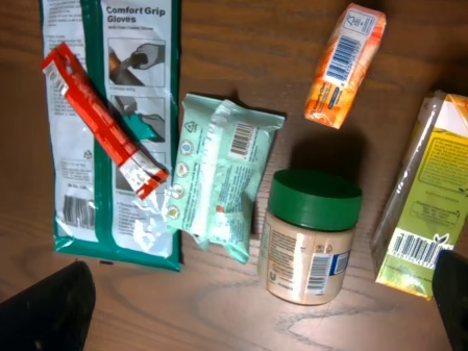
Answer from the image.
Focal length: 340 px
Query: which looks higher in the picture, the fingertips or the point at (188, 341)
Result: The fingertips are higher in the picture.
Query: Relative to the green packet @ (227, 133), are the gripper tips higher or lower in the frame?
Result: In the frame, the gripper tips appear lower than the green packet @ (227, 133).
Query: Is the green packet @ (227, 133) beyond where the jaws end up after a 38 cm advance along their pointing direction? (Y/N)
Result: N.
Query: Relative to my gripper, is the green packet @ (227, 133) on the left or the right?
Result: With respect to the fingers, the green packet @ (227, 133) is located on the left.
